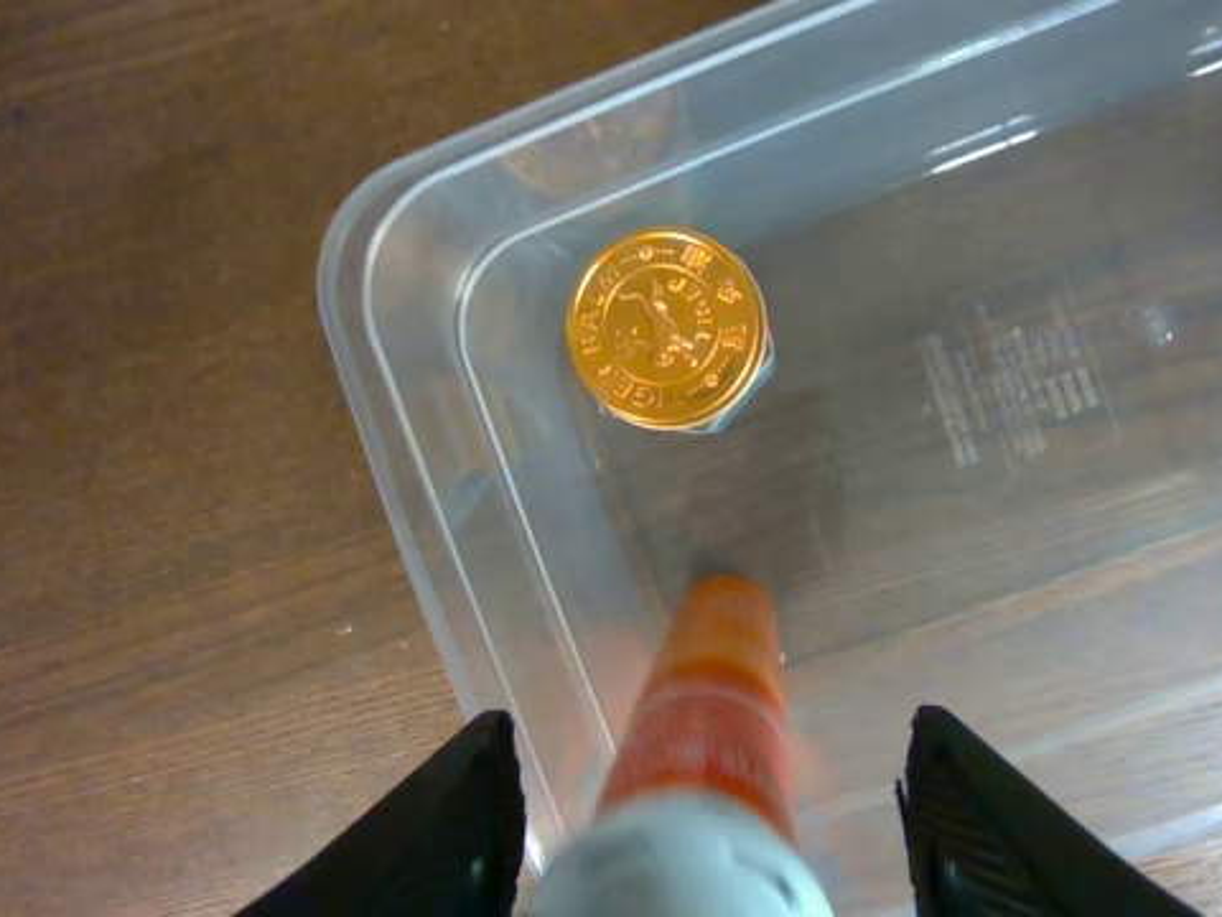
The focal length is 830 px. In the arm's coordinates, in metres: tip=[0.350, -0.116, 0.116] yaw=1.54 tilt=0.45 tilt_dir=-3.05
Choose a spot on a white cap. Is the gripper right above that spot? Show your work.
White cap: pixel (681, 857)
Going straight down, the gripper lands at: (712, 752)
Gap right in the picture ≈ -0.002 m
Gap up in the picture ≈ -0.005 m
Picture right, in the arm's axes = (cos(yaw), sin(yaw)) = (cos(1.54), sin(1.54)) = (0.031, 1.000)
Picture up, in the arm's axes = (-sin(yaw), cos(yaw)) = (-1.000, 0.031)
Move = gap right · picture right + gap up · picture up = -0.002 · (0.031, 1.000) + (-0.005) · (-1.000, 0.031) = (0.005, -0.002) m
Target = tip + move = (0.350, -0.116) + (0.005, -0.002) = (0.355, -0.118) m
Distance to move = √(0.005² + (-0.002)²) = 0.005 m
Lined up (within 0.02 m)? 0.005 < 0.02, so yes
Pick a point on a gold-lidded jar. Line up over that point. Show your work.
Gold-lidded jar: pixel (670, 345)
Going straight down, the gripper lands at: (712, 752)
Gap right in the picture ≈ -0.014 m
Gap up in the picture ≈ 0.055 m
Picture right, in the arm's axes = (cos(yaw), sin(yaw)) = (cos(1.54), sin(1.54)) = (0.031, 1.000)
Picture up, in the arm's axes = (-sin(yaw), cos(yaw)) = (-1.000, 0.031)
Move = gap right · picture right + gap up · picture up = -0.014 · (0.031, 1.000) + 0.055 · (-1.000, 0.031) = (-0.055, -0.012) m
Target = tip + move = (0.350, -0.116) + (-0.055, -0.012) = (0.295, -0.128) m
Distance to move = √((-0.055)² + (-0.012)²) = 0.056 m
Already lined up (within 0.02 m)? 0.056 ≥ 0.02, so no
